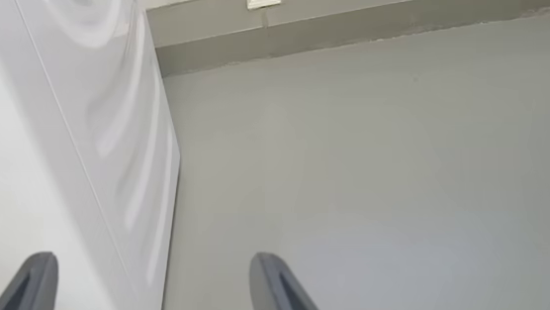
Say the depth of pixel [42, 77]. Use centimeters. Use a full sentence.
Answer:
From the lens, pixel [42, 77] is about 31.1 centimeters away.
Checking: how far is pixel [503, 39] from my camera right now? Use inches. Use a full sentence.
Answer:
Pixel [503, 39] sits 39.9 inches from the camera.
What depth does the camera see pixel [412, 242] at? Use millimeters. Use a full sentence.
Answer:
Pixel [412, 242] sits 645 millimeters from the camera.
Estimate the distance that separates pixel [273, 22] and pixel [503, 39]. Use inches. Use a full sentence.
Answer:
Between pixel [273, 22] and pixel [503, 39], the distance is 16.1 inches.
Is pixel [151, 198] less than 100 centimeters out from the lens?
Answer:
yes
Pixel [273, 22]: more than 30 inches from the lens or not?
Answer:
yes
